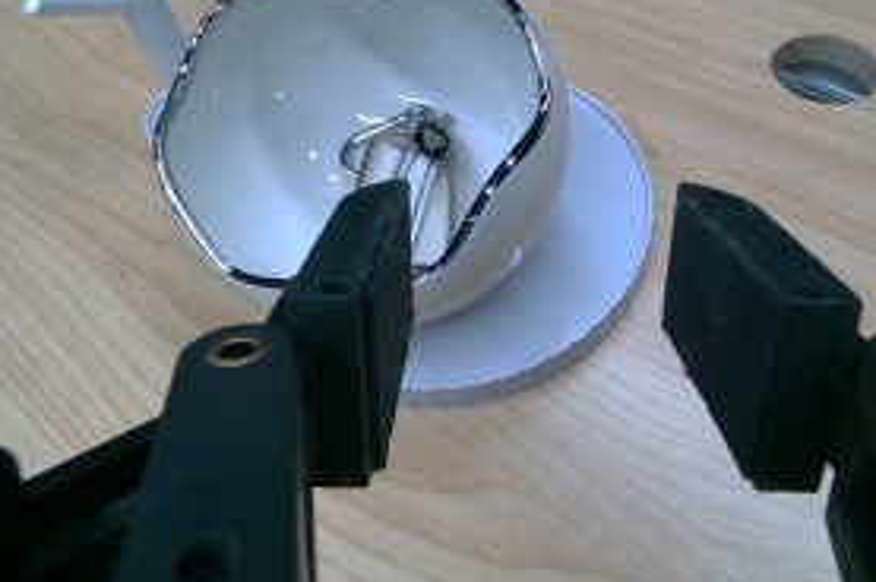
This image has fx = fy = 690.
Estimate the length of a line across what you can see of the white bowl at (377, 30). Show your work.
Physical size: about 13.6 cm
Edges: (168, 96), (565, 153)
Size in the image = sqrt((565 - 168)^2 + (153 - 96)^2) = 401 px
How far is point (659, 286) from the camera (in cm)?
26.8
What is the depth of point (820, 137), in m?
0.304
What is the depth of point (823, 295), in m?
0.073
